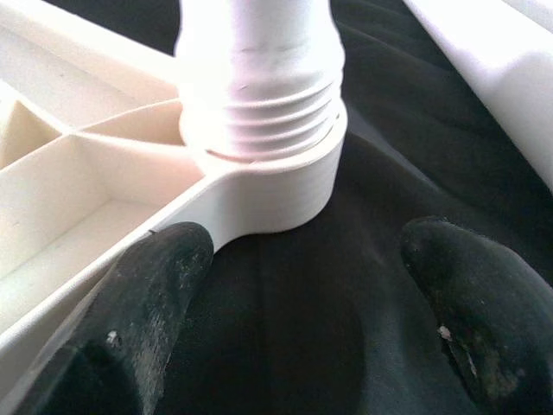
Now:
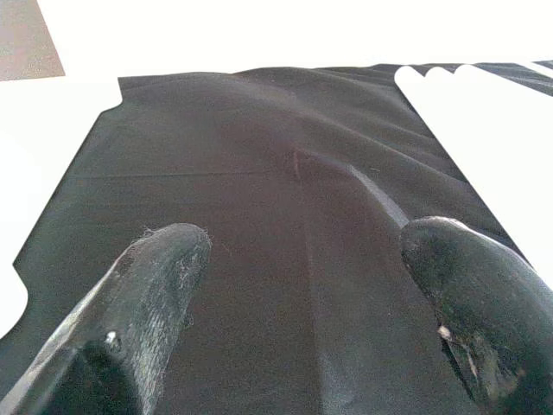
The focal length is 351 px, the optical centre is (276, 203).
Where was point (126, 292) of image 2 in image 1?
on the gripper
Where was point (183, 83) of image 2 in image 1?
out of view
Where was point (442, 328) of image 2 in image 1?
on the gripper
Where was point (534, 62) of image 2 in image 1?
out of view
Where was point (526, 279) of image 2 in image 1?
on the gripper
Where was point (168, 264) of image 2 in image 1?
on the gripper
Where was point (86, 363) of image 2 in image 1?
on the gripper
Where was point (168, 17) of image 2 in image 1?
out of view
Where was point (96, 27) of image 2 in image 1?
out of view
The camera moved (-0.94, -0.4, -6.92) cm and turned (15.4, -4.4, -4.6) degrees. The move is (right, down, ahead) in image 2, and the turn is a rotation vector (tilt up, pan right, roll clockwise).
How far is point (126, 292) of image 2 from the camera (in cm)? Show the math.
Same point in image 1: it moves with the camera, so can't triangulate
Depth by eye ≈ 6.4 cm
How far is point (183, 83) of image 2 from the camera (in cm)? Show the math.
Same point in image 1: out of view, so can't triangulate
Depth by eye ≈ 53.4 cm
